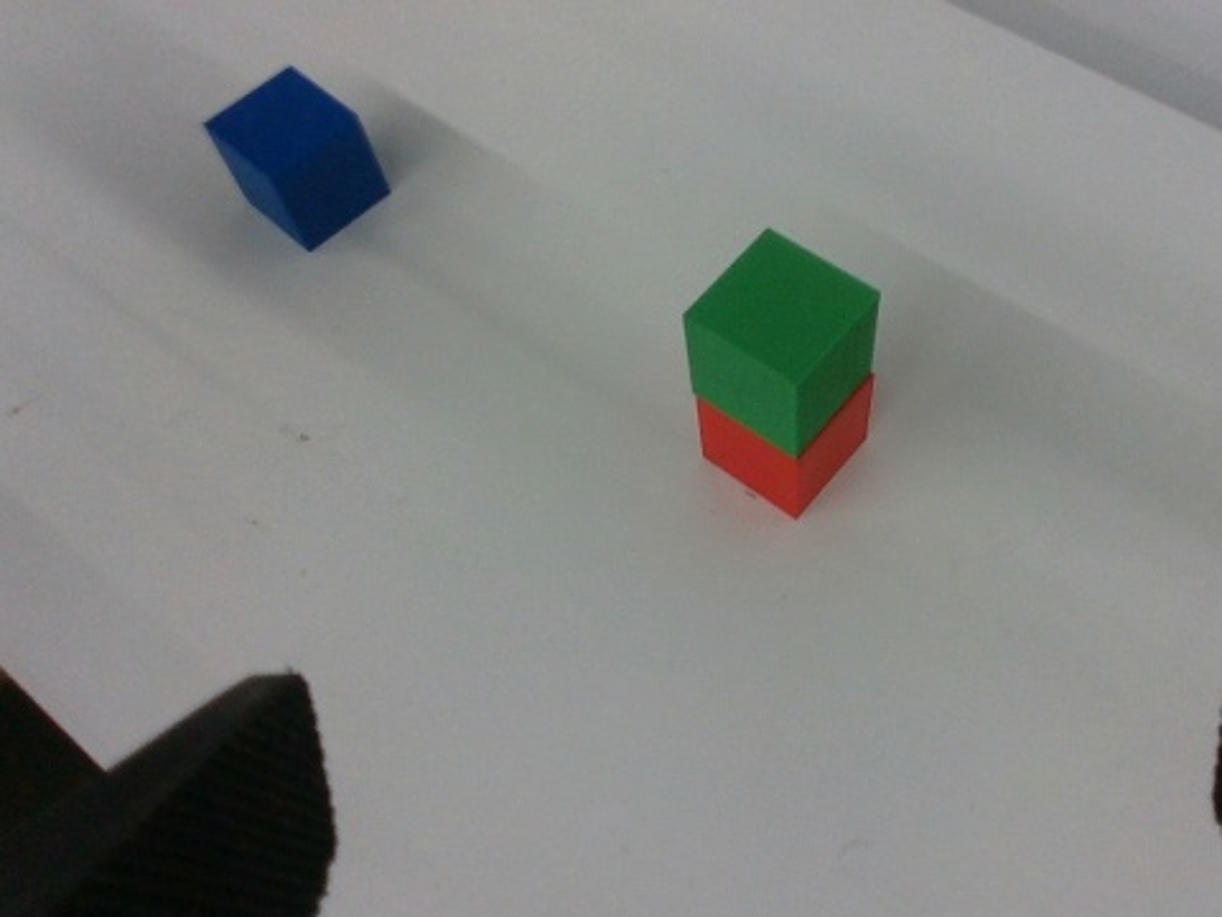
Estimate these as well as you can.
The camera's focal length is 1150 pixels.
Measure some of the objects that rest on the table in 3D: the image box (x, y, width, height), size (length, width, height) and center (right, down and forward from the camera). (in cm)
1. red cube: [698, 374, 175, 143]; [6.7, 3.7, 3.8]; [7.1, 0.0, 45.2] cm
2. blue cube: [206, 66, 184, 184]; [5.6, 5.2, 4.9]; [-14.0, -13.2, 54.3] cm

